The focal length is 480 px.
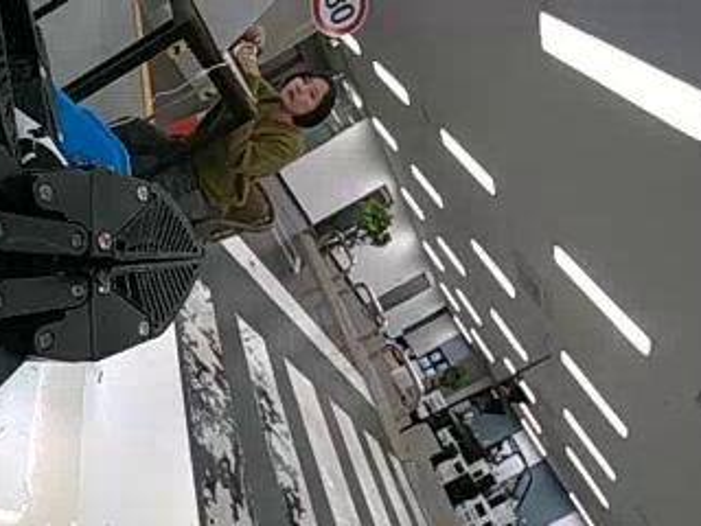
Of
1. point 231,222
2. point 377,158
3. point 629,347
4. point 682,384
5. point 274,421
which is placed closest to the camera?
point 231,222

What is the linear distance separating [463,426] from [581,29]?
7.22 metres

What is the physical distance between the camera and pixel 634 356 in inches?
173.58

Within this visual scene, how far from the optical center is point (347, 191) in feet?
23.43

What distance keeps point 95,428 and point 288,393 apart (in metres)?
3.23

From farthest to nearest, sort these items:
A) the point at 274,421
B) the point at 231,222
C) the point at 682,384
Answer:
1. the point at 682,384
2. the point at 274,421
3. the point at 231,222

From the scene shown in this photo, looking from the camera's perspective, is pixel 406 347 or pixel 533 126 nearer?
pixel 533 126

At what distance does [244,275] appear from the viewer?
417.1 centimetres

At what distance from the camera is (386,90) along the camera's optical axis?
21.978 feet

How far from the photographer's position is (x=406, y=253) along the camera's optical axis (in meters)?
7.48

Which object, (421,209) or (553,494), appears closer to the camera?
(421,209)

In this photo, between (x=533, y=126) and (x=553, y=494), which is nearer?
(x=533, y=126)

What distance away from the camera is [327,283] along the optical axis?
7467 mm

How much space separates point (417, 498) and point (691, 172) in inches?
204.04

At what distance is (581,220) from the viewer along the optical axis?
399.9cm

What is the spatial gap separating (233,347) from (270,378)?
1.564 ft

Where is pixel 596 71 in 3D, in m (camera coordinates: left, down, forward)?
(-1.404, -1.095, 2.700)

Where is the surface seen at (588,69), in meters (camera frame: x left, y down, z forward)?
(-1.384, -1.132, 2.759)

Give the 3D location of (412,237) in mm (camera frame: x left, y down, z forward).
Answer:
(-968, -393, 7431)

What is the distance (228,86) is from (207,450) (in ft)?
4.98

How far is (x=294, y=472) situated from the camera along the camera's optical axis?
9.355 ft

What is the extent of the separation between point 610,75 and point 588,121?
632 mm

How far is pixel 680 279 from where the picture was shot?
3.14 meters
